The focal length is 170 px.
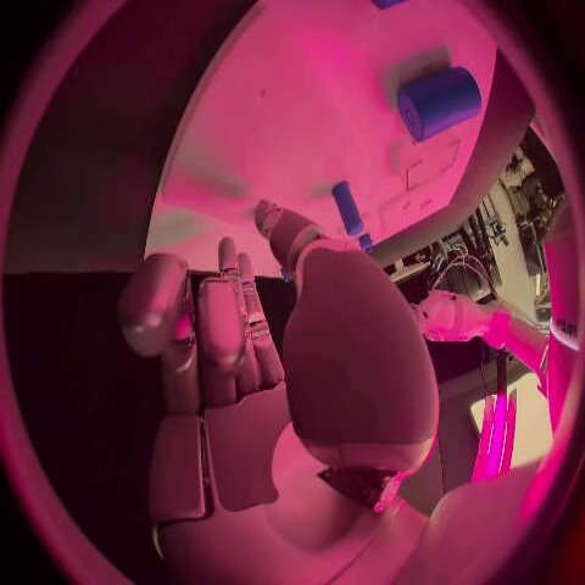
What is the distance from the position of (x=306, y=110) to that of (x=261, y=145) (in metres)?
0.03

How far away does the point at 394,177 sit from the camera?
14.5 cm

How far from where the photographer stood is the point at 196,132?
0.06 meters

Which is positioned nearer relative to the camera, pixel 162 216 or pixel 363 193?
pixel 162 216

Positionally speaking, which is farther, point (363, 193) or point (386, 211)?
point (386, 211)

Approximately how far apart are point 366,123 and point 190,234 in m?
0.17

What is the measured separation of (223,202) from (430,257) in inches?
69.36

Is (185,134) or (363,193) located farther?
(363,193)

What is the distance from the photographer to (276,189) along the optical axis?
4.81 inches

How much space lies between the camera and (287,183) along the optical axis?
12.0cm

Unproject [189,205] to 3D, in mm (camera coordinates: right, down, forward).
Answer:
(-74, -51, 102)

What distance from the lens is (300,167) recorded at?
4.35 inches

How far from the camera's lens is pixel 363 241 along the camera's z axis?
0.25m

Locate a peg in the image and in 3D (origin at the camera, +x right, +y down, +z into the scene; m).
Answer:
[347,207], at (0.048, -0.055, 0.123)

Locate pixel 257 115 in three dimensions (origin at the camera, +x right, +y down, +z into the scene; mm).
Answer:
(-16, -74, 67)

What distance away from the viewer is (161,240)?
131 mm

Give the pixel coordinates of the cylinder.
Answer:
(439, 100)

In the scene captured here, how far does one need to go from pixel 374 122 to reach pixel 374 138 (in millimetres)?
14

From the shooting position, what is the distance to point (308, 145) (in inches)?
3.75
